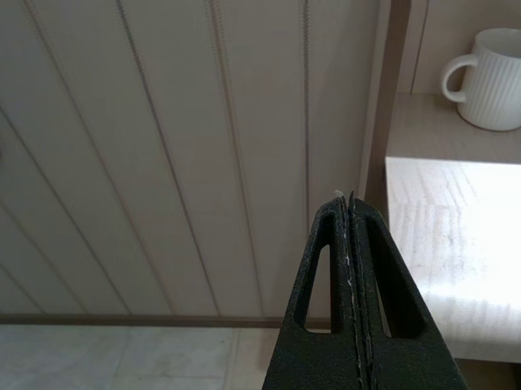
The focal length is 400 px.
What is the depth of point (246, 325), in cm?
110.1
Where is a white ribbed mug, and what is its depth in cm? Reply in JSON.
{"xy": [510, 59], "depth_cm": 43.5}
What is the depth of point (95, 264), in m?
0.930
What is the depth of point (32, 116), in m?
0.646
